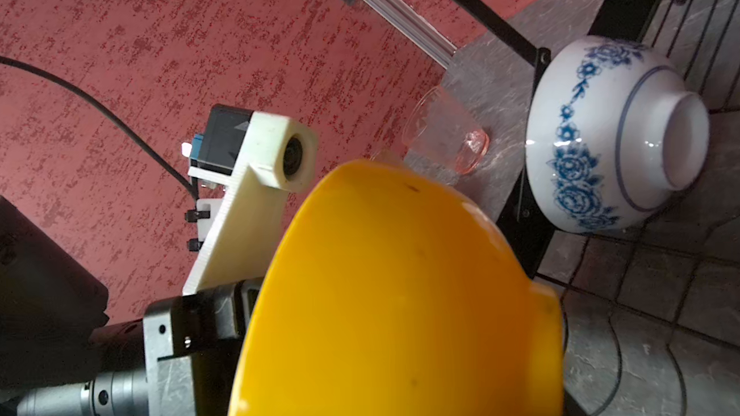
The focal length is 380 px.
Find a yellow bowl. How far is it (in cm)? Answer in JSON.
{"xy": [396, 407], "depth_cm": 6.8}
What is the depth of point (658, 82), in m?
0.199
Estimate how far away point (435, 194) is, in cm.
9.5
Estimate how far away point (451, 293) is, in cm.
7.7
